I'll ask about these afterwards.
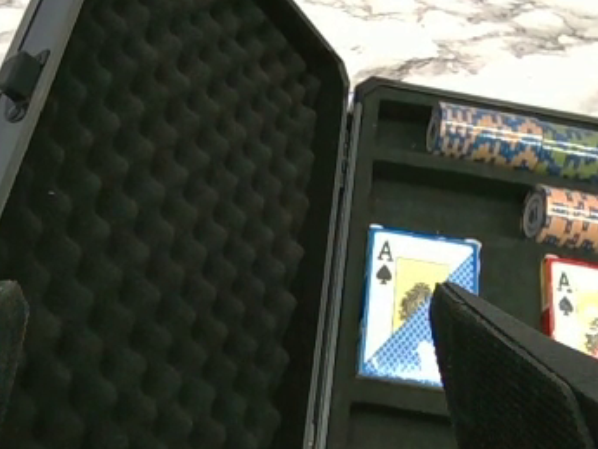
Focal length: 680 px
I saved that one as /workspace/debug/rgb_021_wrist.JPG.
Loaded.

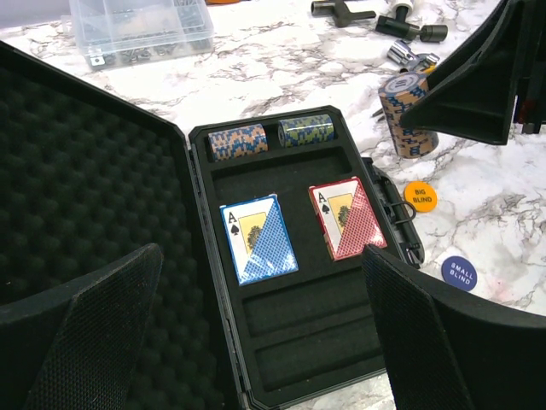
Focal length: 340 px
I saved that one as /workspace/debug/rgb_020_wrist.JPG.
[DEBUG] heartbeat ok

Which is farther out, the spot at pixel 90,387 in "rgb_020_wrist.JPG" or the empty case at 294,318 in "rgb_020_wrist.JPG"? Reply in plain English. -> That would be the empty case at 294,318 in "rgb_020_wrist.JPG".
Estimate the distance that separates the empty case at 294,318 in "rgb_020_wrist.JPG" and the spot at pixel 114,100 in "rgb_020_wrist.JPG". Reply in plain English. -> It's about 299 millimetres.
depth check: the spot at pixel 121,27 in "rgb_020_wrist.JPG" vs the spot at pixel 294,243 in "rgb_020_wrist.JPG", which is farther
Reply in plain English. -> The spot at pixel 121,27 in "rgb_020_wrist.JPG" is deeper.
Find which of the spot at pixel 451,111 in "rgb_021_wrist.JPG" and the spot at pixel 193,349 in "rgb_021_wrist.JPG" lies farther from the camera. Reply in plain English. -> The spot at pixel 451,111 in "rgb_021_wrist.JPG" is the farther one.
